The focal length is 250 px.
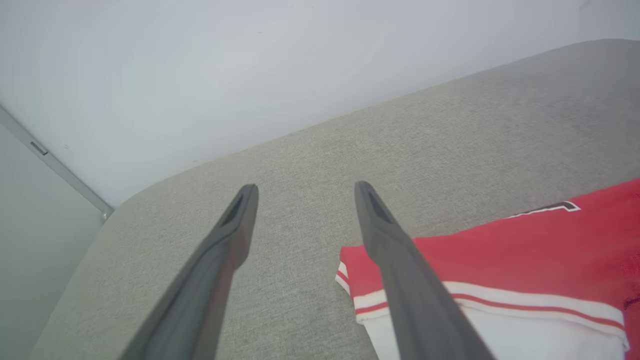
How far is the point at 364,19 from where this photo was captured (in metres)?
0.53

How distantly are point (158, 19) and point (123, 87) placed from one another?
170 millimetres

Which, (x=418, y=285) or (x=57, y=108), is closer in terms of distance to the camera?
(x=418, y=285)

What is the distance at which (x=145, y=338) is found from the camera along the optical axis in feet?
0.17

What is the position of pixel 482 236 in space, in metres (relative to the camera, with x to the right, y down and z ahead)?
(0.143, 0.056, 0.213)

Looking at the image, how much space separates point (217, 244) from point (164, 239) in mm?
310

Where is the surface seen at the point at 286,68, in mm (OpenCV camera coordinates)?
(-75, -239, 559)

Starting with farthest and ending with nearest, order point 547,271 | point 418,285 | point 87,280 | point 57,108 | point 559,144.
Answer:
point 57,108
point 87,280
point 559,144
point 547,271
point 418,285

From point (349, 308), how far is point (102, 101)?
66.0cm

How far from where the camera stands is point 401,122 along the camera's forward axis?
0.40 m

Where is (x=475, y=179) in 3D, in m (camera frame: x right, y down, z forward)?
(0.172, 0.007, 0.268)

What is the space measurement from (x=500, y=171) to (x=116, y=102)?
725 mm

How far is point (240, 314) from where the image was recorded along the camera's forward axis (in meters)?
0.22

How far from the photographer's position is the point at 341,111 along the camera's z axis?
645 mm

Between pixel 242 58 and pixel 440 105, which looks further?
pixel 242 58

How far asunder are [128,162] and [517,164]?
80.1 centimetres

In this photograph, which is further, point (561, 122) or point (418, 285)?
point (561, 122)

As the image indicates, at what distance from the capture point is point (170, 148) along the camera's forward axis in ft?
2.04

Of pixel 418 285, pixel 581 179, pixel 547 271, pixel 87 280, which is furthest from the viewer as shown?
pixel 87 280

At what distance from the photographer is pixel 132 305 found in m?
0.26

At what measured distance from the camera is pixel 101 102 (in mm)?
526

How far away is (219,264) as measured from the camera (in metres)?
0.07

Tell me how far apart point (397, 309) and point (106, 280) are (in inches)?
15.44
